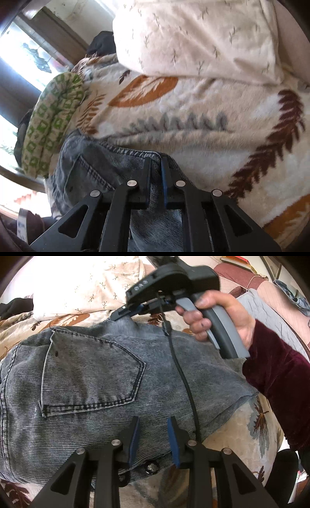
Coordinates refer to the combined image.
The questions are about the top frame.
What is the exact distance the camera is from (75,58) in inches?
29.37

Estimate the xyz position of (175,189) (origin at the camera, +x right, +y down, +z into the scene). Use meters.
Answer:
(0.014, 0.041, 0.073)

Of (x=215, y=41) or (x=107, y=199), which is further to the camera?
(x=215, y=41)

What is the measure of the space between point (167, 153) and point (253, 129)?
0.376ft

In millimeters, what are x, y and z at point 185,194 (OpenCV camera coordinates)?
(19, 41, 65)

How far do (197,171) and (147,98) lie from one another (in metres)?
0.16

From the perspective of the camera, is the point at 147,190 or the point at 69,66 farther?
the point at 69,66

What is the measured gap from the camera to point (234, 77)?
13.6 centimetres

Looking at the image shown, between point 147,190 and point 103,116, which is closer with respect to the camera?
point 147,190

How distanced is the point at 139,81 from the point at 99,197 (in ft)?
0.81

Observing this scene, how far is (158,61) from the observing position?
0.622 ft

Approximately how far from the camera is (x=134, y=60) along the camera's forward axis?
0.742 feet

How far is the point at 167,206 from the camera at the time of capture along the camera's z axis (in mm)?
63

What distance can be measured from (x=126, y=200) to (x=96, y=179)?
102mm

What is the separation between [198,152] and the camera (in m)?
0.13

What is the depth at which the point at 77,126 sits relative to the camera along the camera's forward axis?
316 millimetres

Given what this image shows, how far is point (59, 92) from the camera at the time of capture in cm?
32.8
